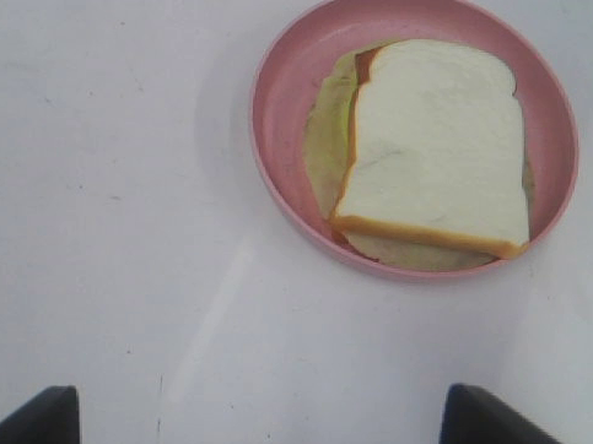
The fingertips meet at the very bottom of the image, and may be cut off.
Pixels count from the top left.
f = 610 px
What vertical offset, in the gripper frame, lies between the pink plate @ <338, 27> and the gripper's approach axis? Tell me briefly. -> About 7.7cm up.
In gripper-forward terms, how far away is the pink plate @ <338, 27> from the tips? Tell me briefly. -> The pink plate @ <338, 27> is 34.0cm ahead.
How far is the pink plate @ <338, 27> displaced sideways from the gripper fingers? Tell me briefly. -> 5.7cm to the right or so.
